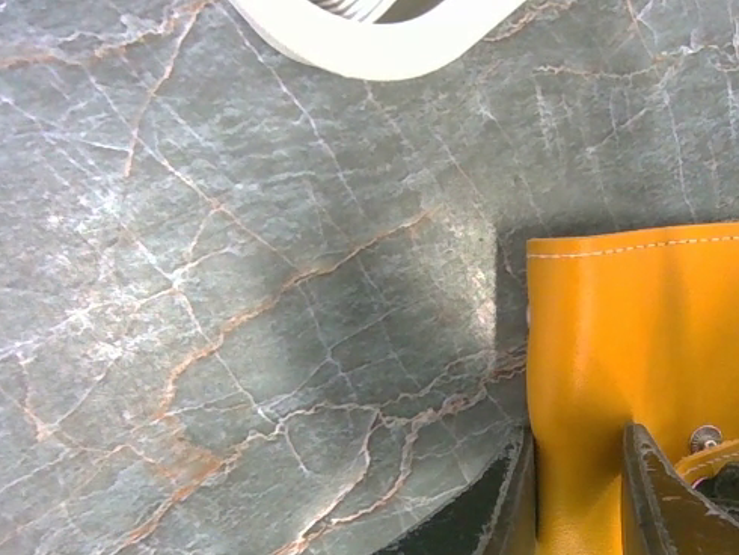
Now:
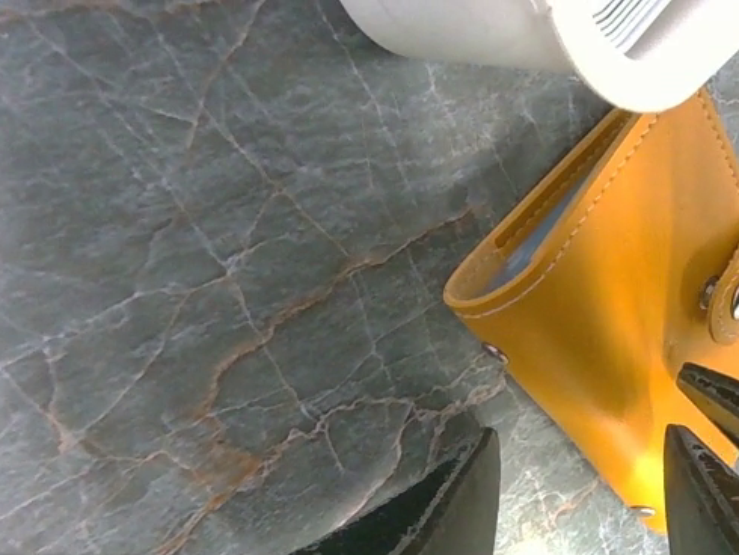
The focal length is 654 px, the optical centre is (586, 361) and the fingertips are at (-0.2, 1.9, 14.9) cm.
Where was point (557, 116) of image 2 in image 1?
[523, 111]
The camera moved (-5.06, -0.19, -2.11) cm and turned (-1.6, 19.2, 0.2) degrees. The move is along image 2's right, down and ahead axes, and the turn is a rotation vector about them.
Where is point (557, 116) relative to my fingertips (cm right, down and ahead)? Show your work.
In image 1: (523, 111)
Lens distortion: small
Without the rotation = (523, 111) rotated by (1.6, -19.2, -0.2) degrees = (282, 65)
Parallax in x = 282 − 557 = -275 px
Pixels from centre = 282 − 586 = -304 px
Depth = (focal length × move right − pixels from centre × move ahead) / parallax = (654 × (-5.06) − (-304) × (-2.11)) / (-275) = (-3309.24 − 641.44) / (-275) = -3950.68 / (-275) = 14.4 cm
Right of the camera = (x − centre x) × depth / focal length = (557 − 586) × 14.4 / 654 = -0.6 cm
Down from the camera = (y − centre y) × depth / focal length = (116 − 361) × 14.4 / 654 = -5.4 cm
Offset = (right, down, depth) − fingertips = (-0.6, -5.4, 14.4) − (-0.2, 1.9, 14.9) = (-0.4, -7.3, -0.5) cm
Between the fingers? no
